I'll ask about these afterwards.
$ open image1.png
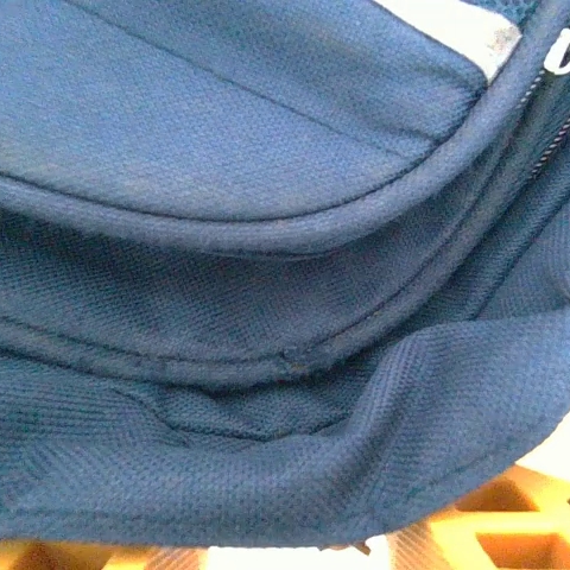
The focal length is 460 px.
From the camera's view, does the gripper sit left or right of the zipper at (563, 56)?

Left

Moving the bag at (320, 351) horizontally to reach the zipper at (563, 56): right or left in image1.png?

Right

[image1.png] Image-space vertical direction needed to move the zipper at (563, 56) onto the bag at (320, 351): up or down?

Down

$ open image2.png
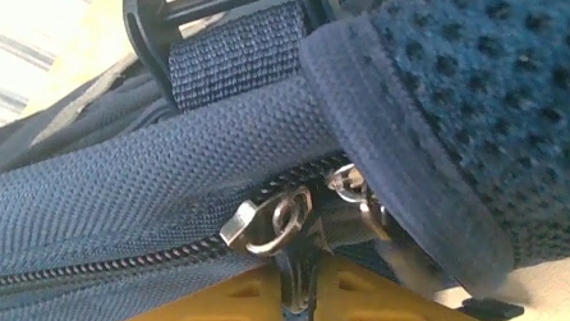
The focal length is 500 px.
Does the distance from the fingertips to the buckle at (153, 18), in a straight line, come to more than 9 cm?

No

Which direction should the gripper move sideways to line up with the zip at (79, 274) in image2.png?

Left

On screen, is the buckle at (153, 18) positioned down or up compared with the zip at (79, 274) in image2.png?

Up

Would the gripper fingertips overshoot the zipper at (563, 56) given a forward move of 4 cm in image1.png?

Yes

